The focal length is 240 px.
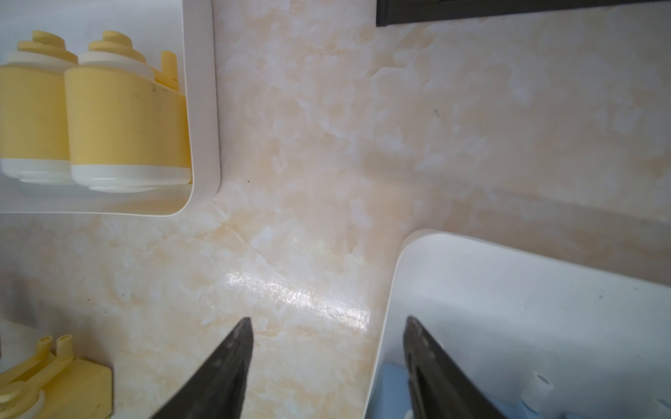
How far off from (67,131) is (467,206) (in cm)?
26.3

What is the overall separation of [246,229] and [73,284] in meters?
0.213

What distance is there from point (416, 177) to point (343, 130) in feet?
0.216

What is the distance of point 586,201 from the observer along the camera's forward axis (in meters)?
0.161

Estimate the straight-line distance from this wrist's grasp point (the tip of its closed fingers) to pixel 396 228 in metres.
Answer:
0.109

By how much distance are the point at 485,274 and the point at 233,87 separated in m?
0.244

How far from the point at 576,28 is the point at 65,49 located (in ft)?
1.104

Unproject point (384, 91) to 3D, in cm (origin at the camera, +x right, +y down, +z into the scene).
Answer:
(4.3, -7.9, 17.8)

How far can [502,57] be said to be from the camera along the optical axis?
0.532ft

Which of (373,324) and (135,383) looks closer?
(373,324)

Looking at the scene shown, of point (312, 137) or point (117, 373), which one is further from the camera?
point (117, 373)

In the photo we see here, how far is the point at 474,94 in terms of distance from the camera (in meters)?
0.167

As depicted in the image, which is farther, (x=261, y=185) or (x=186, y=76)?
(x=261, y=185)

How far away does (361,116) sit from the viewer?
0.601 feet

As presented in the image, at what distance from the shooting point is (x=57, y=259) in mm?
252

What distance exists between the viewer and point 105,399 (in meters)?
0.246

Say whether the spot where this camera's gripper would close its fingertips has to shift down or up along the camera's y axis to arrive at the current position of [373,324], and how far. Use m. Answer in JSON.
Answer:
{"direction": "down", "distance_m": 0.044}

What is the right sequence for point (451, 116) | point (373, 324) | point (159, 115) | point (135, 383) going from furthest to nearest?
point (135, 383)
point (373, 324)
point (451, 116)
point (159, 115)

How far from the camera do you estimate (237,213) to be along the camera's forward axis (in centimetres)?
20.9

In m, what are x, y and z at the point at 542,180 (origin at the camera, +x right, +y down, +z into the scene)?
(0.150, -0.014, 0.164)

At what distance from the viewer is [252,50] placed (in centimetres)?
19.5

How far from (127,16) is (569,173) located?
14.99 inches

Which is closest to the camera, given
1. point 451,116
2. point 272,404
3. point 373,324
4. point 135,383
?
point 451,116

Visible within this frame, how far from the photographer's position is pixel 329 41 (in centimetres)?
18.3

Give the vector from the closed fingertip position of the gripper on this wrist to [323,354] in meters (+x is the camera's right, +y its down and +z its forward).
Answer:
(-0.005, 0.073, 0.110)

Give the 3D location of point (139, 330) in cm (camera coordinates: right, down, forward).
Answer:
(-19.3, 12.3, 24.0)

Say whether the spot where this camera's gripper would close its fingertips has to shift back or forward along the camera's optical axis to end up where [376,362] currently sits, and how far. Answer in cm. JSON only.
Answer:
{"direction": "forward", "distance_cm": 7.7}
